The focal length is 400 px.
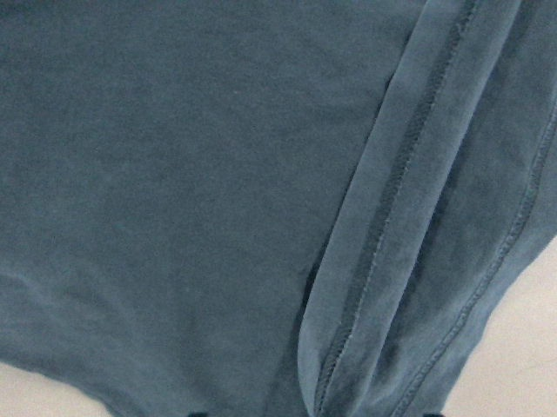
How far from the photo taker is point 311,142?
190 mm

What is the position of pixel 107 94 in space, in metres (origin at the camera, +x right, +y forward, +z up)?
(-0.078, 0.182, 0.051)

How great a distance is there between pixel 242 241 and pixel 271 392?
0.233ft

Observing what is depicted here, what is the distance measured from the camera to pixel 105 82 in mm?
181

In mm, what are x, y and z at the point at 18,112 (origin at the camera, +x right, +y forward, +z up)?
(-116, 178, 42)

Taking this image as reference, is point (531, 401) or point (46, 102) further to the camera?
point (531, 401)

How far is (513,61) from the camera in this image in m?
0.19

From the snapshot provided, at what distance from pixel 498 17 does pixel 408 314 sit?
14.1cm

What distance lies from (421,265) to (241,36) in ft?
0.45

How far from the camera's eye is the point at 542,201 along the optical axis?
0.604 ft

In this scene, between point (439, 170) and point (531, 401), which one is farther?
point (531, 401)

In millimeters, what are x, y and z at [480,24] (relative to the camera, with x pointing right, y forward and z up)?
(91, 181, 83)

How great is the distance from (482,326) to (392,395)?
5.6 cm

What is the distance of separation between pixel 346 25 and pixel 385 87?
34 millimetres

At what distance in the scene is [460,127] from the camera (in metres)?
0.18

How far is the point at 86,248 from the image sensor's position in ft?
0.58

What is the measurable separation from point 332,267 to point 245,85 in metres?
0.09

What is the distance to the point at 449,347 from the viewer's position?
19.4 centimetres

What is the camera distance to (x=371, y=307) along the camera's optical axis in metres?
0.18

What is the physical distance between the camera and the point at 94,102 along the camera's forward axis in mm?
181
